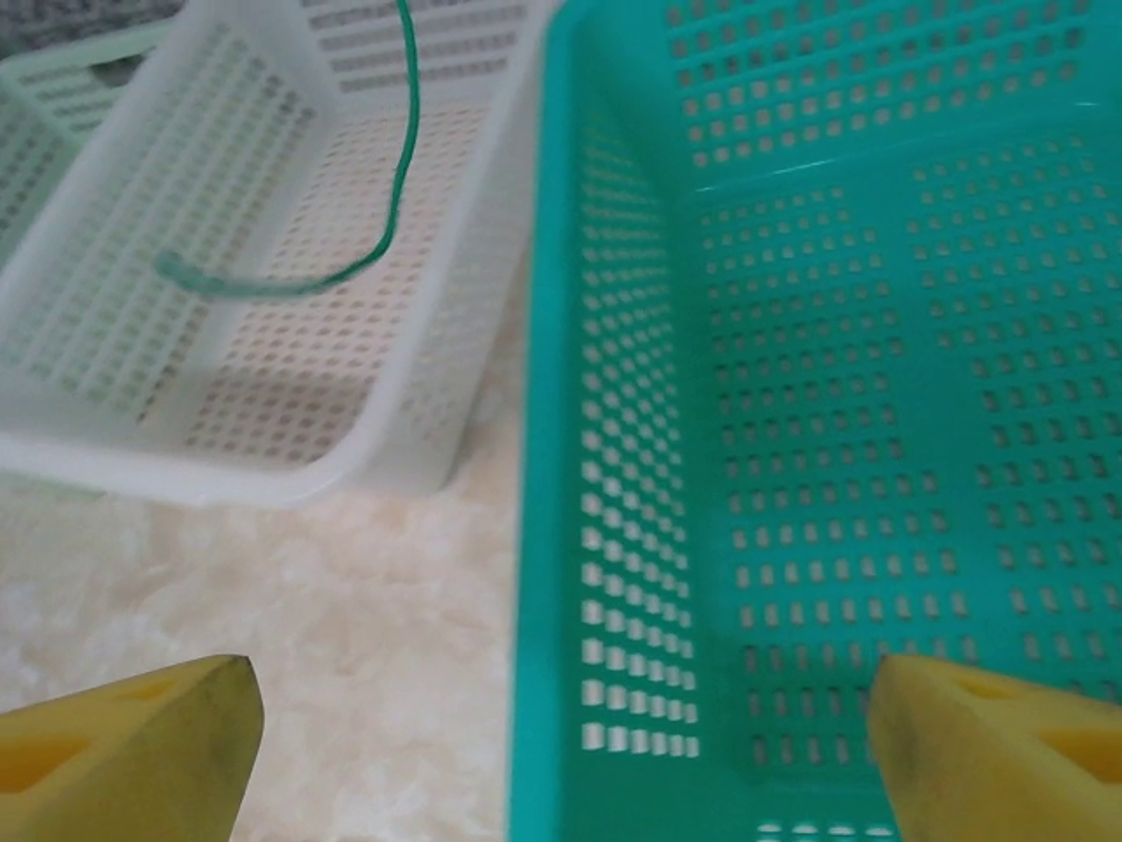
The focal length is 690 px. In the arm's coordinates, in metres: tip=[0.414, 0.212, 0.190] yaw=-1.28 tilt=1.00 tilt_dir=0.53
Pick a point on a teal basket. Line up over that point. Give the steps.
Teal basket: at (844, 351)
Spot straight below the gripper: (734, 763)
Error right in the image ≈ 0.064 m
Error up in the image ≈ 0.155 m
Image right, in the arm's axes = (cos(yaw), sin(yaw)) = (cos(-1.28), sin(-1.28)) = (0.287, -0.958)
Image up, in the arm's axes = (-sin(yaw), cos(yaw)) = (0.958, 0.287)
Move = error right × image right + error up × image up = 0.064 × (0.287, -0.958) + 0.155 × (0.958, 0.287) = (0.167, -0.017) m
New position = tip + move = (0.414, 0.212) + (0.167, -0.017) = (0.581, 0.195) m
Distance to move = √(0.167² + (-0.017)²) = 0.168 m
Lined up already (within 0.02 m)? 0.168 ≥ 0.02, so no
